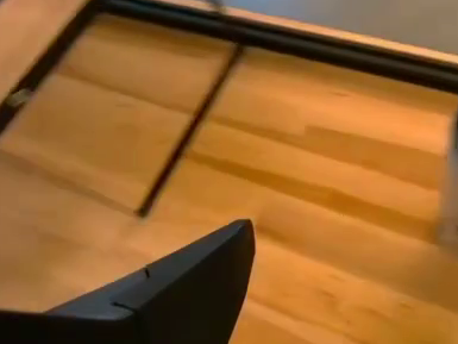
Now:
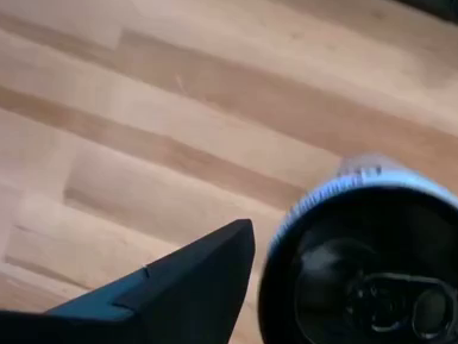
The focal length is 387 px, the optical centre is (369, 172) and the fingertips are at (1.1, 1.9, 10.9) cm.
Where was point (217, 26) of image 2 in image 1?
[367, 121]
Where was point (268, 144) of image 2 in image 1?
[400, 191]
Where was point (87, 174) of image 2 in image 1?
[272, 214]
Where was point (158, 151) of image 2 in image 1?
[323, 197]
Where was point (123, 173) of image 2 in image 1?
[297, 213]
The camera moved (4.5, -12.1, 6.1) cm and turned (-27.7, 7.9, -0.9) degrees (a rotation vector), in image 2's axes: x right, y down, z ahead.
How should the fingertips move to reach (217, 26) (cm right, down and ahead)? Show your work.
Same point in image 1: (367, 121)
Lens distortion: small
Without the rotation = (367, 121) rotated by (27.7, -7.9, 0.9) degrees = (309, -104)
Parallax in y = -104 - 26 = -130 px
Pixels from centre = -104 - 172 = -276 px
Depth = (focal length * move down - pixels from centre * move ahead) / parallax = (387 * (-12.1) - (-276) * 6.1) / (-130) = (-4682.7 - (-1683.6)) / (-130) = -2999.1 / (-130) = 23.1 cm
Right of the camera ≈ -9.2 cm
Down from the camera ≈ -8.8 cm
From the fingertips = (right, down, depth) - fingertips = (-9.2, -8.8, 23.1) - (1.1, 1.9, 10.9) = (-10.3, -10.7, 12.2) cm
Between the fingers? no
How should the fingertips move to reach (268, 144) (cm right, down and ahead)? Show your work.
Same point in image 1: (400, 191)
Lens distortion: small
Without the rotation = (400, 191) rotated by (27.7, -7.9, 0.9) degrees = (347, -8)
Parallax in y = -8 - 144 = -152 px
Pixels from centre = -8 - 172 = -180 px
Depth = (focal length * move down - pixels from centre * move ahead) / parallax = (387 * (-12.1) - (-180) * 6.1) / (-152) = (-4682.7 - (-1098)) / (-152) = -3584.7 / (-152) = 23.6 cm
Right of the camera = (x - centre x) * depth / focal length = (268 - 369) * 23.6 / 387 = -6.2 cm
Down from the camera = (y - centre y) * depth / focal length = (144 - 172) * 23.6 / 387 = -1.7 cm
From the fingertips = (right, down, depth) - fingertips = (-6.2, -1.7, 23.6) - (1.1, 1.9, 10.9) = (-7.3, -3.6, 12.7) cm
Between the fingers? no
